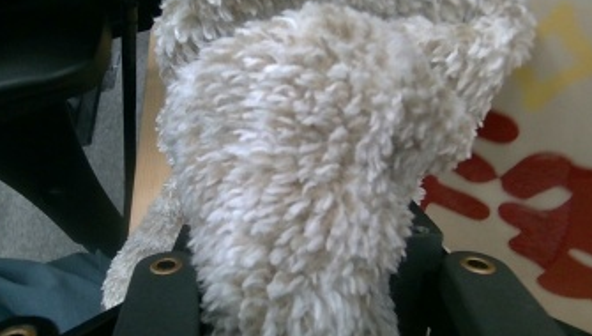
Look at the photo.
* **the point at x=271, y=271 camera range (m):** 0.065
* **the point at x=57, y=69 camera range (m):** 0.214
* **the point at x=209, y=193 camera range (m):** 0.072
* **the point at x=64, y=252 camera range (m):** 1.026
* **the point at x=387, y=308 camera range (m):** 0.071
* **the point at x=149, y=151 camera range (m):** 0.269
